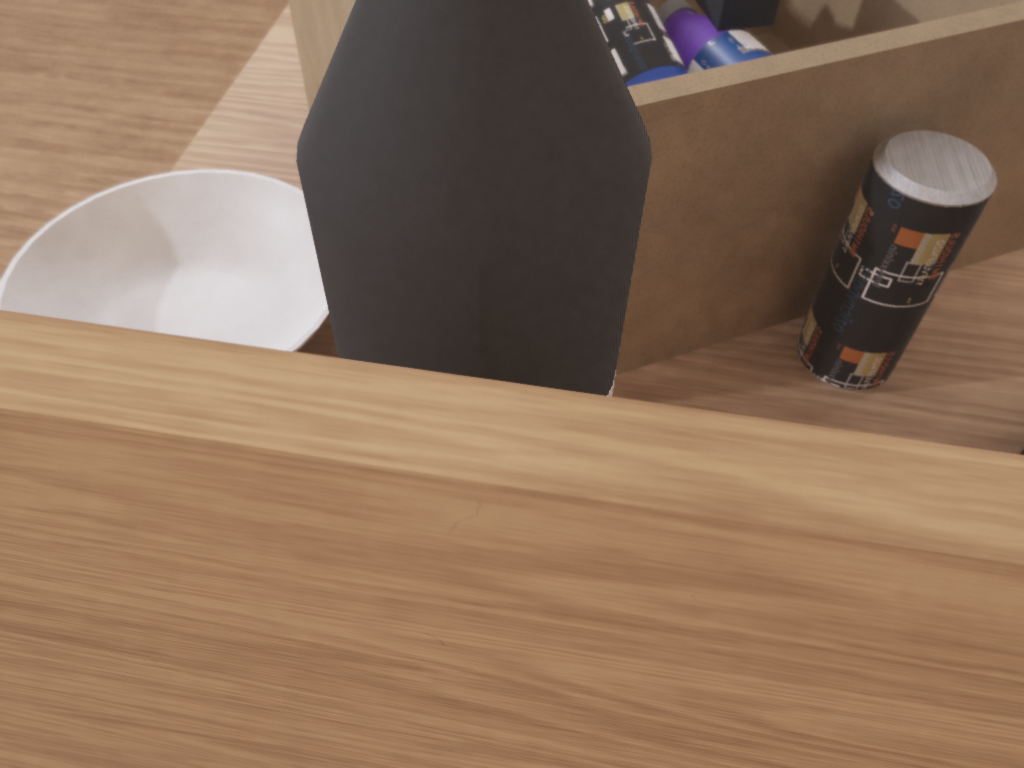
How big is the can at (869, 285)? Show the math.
Physical size ≈ 13.7 cm
Edges: (818, 378), (953, 136)
Size in pixels = √((953 - 818)² + (378 - 136)²) = 277 px
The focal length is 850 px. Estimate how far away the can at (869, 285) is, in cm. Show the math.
Depth = focal length · physical size / size in pixels = 850 · 13.7 / 277 = 42.0 cm
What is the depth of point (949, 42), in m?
0.376
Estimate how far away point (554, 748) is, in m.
0.220
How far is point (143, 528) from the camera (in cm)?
16.1
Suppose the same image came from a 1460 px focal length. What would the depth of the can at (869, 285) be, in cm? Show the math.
Depth = focal length · physical size / size in pixels = 1460 · 13.7 / 277 = 72.2 cm
